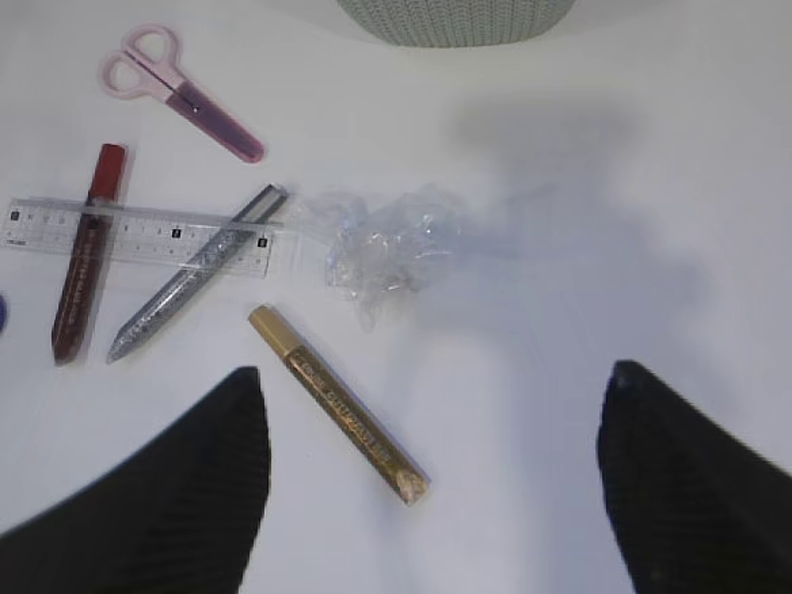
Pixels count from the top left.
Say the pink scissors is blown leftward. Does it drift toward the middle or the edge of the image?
The edge.

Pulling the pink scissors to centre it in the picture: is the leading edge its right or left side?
Right.

